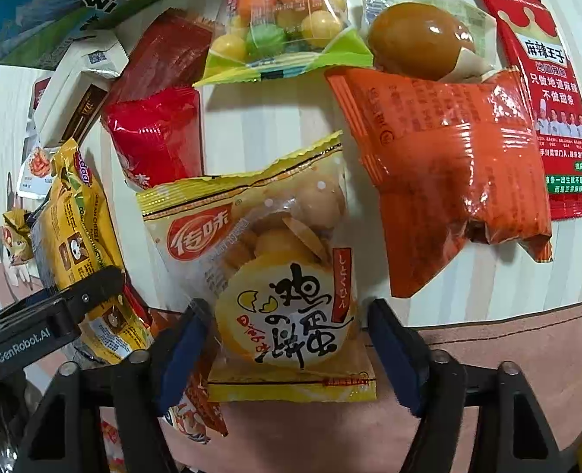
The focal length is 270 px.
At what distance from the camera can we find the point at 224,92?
0.339ft

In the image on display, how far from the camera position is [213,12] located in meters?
0.095

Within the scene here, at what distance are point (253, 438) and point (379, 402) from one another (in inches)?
3.82

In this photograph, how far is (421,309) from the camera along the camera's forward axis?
105 millimetres

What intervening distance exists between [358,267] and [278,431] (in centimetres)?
12.8

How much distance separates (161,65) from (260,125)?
7.0cm

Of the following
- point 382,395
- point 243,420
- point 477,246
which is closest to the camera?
point 477,246

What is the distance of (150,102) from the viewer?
3.82 inches

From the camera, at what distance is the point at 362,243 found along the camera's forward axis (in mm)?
105

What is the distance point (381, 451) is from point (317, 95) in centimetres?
21.0

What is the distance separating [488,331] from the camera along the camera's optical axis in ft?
0.326

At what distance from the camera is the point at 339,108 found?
0.312 feet

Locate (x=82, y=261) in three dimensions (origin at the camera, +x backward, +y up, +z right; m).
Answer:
(-0.125, -0.016, -0.126)

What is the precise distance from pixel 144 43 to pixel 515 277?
230mm

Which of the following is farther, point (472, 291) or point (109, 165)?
point (109, 165)

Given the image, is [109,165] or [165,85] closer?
[165,85]

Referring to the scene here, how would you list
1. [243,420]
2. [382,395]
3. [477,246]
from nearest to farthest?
[477,246], [382,395], [243,420]

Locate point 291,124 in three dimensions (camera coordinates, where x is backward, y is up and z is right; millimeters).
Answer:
(-100, 45, 0)

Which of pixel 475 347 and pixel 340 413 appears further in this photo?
pixel 340 413

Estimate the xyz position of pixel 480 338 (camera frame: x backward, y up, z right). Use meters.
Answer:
(-0.101, -0.051, 0.095)

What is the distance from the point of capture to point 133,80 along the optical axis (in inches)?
4.42

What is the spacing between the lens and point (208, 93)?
0.105m

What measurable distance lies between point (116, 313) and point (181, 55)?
0.507 feet
